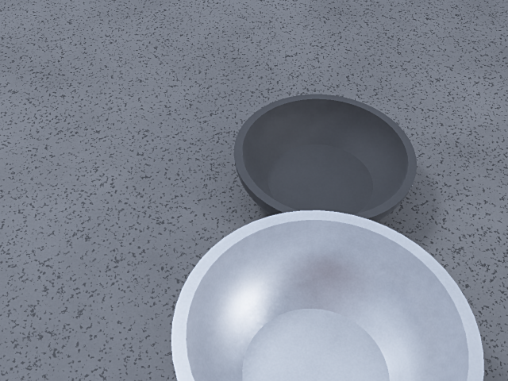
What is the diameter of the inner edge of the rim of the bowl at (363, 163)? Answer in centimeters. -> 7.7 cm.
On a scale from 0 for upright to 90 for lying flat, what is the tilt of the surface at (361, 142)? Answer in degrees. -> 45 degrees.
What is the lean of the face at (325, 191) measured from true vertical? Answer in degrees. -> 90 degrees.
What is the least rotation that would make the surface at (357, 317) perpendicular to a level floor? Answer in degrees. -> 53 degrees.
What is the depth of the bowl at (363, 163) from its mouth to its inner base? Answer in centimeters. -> 2.0 cm.
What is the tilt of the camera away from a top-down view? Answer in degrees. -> 42 degrees.
